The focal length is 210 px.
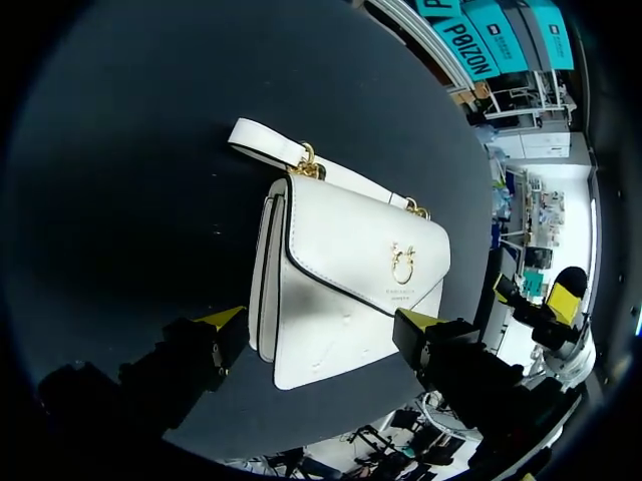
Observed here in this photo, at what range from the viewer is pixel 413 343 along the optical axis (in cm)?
8.4

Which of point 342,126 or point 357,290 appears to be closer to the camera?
point 357,290

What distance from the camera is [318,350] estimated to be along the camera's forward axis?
131 mm

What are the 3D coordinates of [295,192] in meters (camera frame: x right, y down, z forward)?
(-0.014, -0.026, 0.119)

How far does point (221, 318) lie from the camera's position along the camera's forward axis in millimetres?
84

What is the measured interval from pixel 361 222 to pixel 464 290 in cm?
42.5

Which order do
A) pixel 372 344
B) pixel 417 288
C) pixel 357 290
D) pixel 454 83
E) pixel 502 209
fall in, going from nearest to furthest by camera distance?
pixel 357 290 → pixel 372 344 → pixel 417 288 → pixel 454 83 → pixel 502 209

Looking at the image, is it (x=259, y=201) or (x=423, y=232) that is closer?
(x=259, y=201)

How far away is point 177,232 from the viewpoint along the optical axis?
125 mm

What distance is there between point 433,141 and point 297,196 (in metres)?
0.30

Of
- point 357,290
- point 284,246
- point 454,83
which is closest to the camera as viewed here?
point 284,246

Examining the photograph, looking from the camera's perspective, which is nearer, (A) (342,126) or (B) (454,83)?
(A) (342,126)

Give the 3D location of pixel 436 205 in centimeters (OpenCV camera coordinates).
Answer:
(18.2, -5.2, 29.5)

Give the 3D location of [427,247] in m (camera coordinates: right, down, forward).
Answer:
(0.106, 0.008, 0.192)

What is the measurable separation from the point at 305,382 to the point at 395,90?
35.3cm

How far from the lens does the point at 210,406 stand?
137 mm

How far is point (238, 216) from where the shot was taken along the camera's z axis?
14.8 cm

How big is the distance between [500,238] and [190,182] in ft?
14.01

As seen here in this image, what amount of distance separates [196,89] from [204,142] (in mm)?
52

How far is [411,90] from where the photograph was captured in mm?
258

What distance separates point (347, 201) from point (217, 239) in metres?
0.10

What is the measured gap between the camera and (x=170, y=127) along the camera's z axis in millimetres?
112

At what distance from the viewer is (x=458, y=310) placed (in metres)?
0.40
